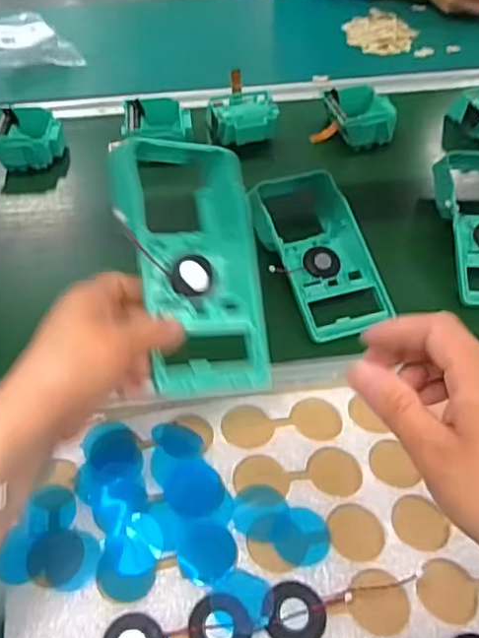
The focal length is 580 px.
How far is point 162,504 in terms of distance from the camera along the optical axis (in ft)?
1.165

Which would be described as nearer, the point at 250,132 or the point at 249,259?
the point at 249,259

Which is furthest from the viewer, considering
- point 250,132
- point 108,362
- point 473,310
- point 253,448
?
point 250,132

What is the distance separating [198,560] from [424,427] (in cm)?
15.7

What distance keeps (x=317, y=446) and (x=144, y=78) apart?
54.81 inches

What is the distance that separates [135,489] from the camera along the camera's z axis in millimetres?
360

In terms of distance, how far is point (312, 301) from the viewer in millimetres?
529

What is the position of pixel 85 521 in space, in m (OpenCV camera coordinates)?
(-0.095, 0.124, 0.346)

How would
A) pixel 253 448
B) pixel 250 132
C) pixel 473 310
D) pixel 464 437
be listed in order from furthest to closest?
pixel 250 132
pixel 473 310
pixel 253 448
pixel 464 437

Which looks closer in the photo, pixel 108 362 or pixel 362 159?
pixel 108 362

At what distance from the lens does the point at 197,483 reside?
1.192 feet

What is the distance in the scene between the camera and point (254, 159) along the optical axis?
723 mm

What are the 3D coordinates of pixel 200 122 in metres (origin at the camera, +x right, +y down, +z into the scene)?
(-0.050, -0.241, 0.717)

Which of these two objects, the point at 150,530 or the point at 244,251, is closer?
the point at 150,530

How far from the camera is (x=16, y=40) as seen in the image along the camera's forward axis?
77.9 centimetres

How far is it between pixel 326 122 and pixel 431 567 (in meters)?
0.557

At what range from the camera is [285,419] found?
0.401m

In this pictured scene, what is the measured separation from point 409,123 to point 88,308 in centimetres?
57.1

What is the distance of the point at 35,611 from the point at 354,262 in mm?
399

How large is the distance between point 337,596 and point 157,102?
58.8cm

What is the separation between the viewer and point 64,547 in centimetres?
33.9

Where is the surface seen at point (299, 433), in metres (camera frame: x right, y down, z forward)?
(0.039, 0.077, 0.389)

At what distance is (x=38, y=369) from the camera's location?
281 mm
